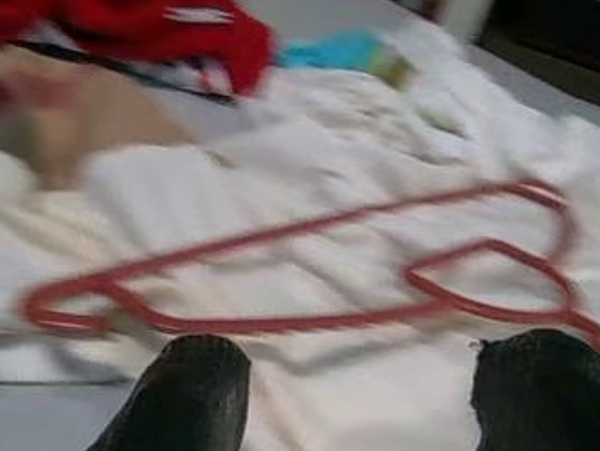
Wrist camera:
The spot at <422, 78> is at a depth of 50.6 cm.
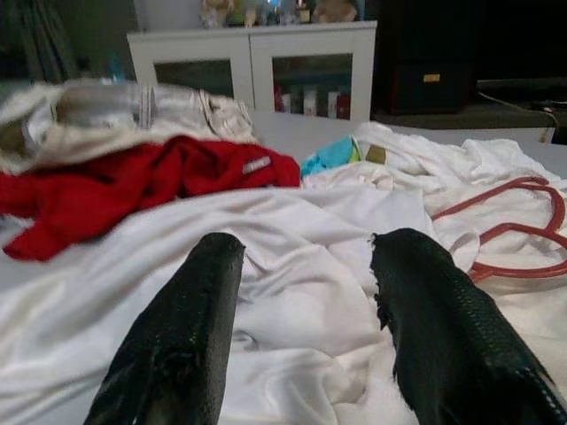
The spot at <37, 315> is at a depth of 23.6 cm.
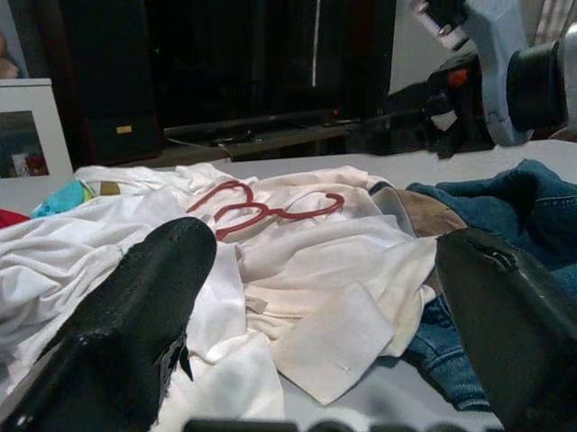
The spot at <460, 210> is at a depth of 39.9 cm.
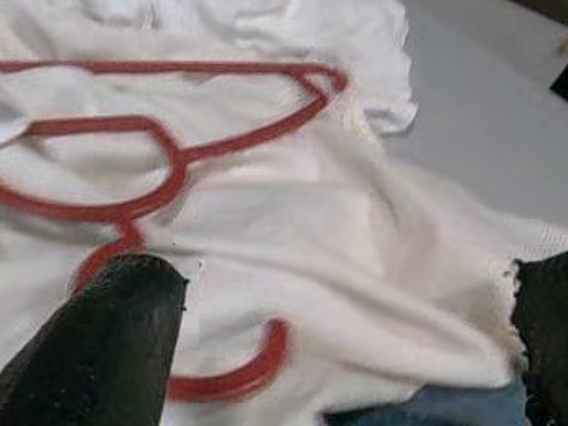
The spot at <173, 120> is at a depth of 30.6 cm.
